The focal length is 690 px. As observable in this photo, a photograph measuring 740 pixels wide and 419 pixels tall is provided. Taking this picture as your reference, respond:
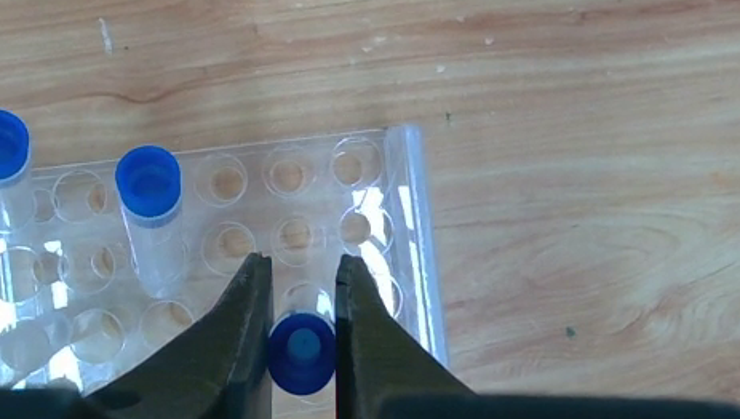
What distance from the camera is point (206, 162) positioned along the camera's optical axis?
217 mm

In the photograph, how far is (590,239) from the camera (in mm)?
234

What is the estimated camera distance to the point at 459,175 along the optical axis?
8.98 inches

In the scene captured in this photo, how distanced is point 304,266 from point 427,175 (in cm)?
5.0

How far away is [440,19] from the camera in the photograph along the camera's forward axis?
228 mm

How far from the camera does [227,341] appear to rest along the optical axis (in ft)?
0.317

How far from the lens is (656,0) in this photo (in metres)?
0.238

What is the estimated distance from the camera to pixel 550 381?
23.1cm

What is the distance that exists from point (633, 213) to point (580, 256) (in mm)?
24

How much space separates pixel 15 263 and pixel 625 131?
202 mm

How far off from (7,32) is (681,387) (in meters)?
0.250

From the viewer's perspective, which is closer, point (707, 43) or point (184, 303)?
point (184, 303)

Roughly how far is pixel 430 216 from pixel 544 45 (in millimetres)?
70

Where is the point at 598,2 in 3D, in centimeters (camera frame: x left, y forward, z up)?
(-7.8, 23.5, 7.1)

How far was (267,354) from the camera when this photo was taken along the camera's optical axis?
0.112m

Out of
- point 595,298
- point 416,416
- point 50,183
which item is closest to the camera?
point 416,416

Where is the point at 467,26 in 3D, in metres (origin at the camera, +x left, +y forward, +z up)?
(-0.032, 0.229, 0.061)

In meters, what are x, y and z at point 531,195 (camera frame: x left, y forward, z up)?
(-0.053, 0.231, 0.005)

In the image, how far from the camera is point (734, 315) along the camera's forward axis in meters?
0.240

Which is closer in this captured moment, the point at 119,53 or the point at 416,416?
the point at 416,416

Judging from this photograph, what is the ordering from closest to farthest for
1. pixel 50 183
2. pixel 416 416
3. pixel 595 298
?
pixel 416 416
pixel 50 183
pixel 595 298

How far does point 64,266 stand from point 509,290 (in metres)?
0.142
